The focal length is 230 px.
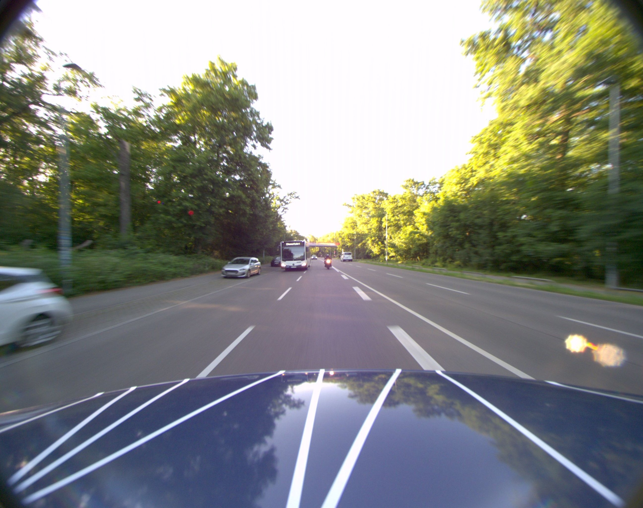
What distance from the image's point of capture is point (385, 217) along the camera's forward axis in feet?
143

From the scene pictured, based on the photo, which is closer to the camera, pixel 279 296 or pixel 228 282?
pixel 279 296

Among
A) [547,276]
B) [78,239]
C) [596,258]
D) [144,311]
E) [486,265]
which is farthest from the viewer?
[78,239]

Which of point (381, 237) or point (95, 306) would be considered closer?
point (95, 306)

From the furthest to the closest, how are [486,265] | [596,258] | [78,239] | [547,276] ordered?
[78,239]
[486,265]
[547,276]
[596,258]

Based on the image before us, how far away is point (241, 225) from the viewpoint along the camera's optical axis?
24.0 meters

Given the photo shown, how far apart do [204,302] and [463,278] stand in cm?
1371

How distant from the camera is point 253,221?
2346 cm

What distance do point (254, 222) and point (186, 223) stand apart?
6715 millimetres

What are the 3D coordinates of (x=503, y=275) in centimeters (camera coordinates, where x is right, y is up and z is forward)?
(1238, -129, 1546)

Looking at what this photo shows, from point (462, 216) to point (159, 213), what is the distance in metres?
25.2

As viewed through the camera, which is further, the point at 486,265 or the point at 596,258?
the point at 486,265

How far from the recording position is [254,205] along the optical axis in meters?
20.4

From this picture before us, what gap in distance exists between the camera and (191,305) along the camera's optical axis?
809cm

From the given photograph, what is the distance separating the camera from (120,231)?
17702 mm

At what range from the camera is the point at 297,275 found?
18.3 meters

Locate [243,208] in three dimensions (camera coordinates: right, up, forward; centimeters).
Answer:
(-663, 404, 1895)

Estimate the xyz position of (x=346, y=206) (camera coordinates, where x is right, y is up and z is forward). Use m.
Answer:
(8.19, 17.17, 77.24)

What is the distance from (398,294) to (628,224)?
861 centimetres

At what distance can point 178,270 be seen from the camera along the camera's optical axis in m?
15.5

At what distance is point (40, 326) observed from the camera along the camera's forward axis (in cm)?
410

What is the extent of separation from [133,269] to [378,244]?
4258 cm

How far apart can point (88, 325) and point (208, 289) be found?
19.6 ft
